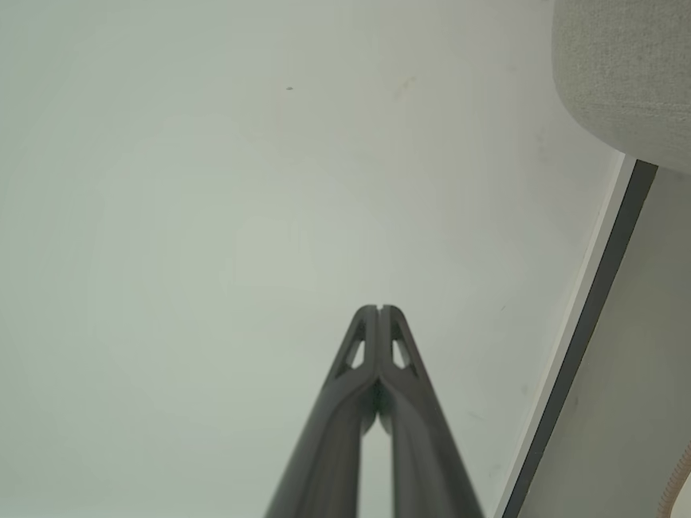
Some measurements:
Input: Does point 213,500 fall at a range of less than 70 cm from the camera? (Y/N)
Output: N.
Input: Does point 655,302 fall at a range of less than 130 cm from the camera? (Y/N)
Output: Y.
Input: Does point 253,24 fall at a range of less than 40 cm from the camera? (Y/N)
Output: N.
